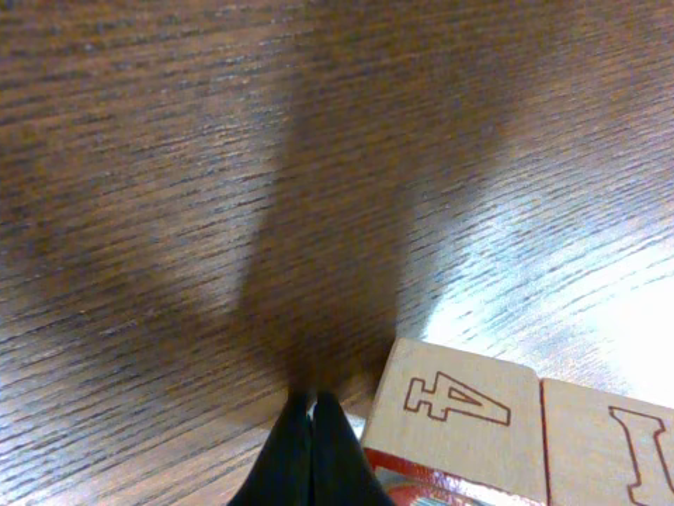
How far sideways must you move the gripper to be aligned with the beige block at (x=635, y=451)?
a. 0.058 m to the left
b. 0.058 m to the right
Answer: b
